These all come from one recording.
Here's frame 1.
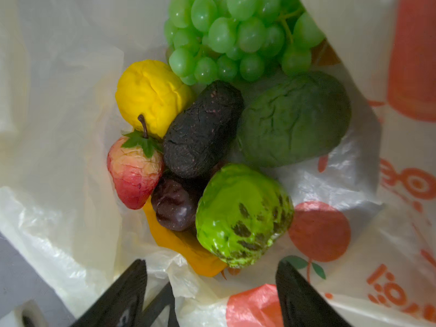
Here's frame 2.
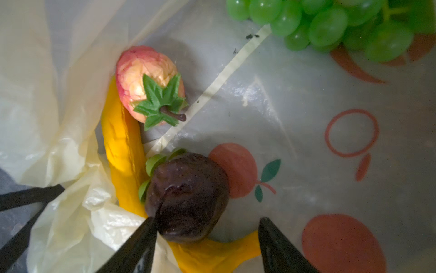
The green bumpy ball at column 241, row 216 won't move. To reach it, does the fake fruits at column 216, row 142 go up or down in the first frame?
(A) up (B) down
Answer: (B) down
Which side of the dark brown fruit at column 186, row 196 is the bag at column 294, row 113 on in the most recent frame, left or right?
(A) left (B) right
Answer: (B) right
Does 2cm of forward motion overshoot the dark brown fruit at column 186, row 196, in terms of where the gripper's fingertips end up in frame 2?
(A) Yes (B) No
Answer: (A) Yes
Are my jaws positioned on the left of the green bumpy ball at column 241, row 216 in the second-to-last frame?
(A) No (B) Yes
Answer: (B) Yes
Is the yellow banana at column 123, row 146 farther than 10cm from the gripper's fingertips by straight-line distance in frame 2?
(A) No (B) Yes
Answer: (A) No
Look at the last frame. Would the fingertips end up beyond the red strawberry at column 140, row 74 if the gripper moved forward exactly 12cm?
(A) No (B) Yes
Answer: (B) Yes
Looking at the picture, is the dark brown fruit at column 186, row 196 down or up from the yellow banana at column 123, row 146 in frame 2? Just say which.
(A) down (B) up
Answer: (A) down
